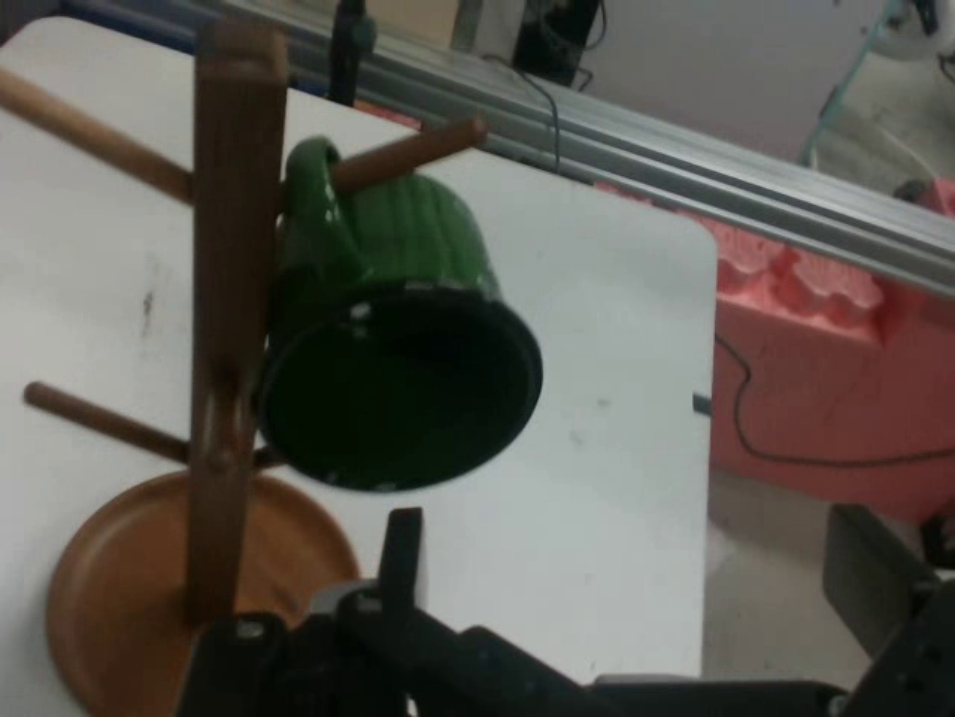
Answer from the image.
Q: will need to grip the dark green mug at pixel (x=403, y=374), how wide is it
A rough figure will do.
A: About 3 in.
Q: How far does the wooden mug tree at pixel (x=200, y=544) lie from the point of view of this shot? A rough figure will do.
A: About 15 in.
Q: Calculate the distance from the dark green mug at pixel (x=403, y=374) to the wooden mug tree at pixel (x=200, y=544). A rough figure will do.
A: About 5 in.
